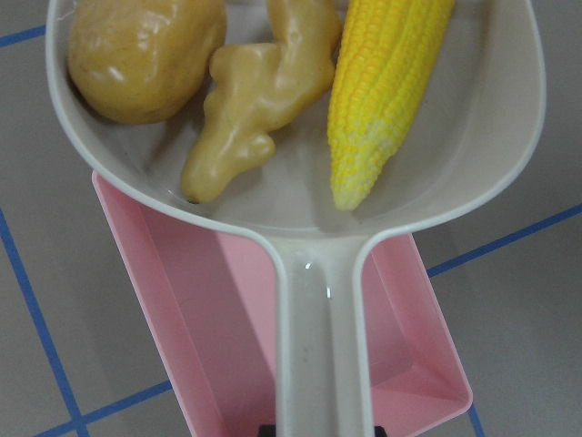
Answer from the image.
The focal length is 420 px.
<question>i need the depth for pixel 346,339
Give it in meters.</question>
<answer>0.132</answer>
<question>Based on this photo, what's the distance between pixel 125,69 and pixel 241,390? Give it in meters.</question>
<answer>0.379</answer>
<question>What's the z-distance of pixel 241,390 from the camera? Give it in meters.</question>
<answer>0.453</answer>
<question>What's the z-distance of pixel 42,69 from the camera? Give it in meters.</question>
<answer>0.442</answer>
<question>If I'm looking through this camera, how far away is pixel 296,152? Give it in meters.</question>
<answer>0.198</answer>
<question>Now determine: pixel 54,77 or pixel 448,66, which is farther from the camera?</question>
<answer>pixel 448,66</answer>
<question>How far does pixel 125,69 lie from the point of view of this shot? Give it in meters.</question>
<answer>0.158</answer>
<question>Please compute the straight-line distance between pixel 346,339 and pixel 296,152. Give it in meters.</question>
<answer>0.096</answer>
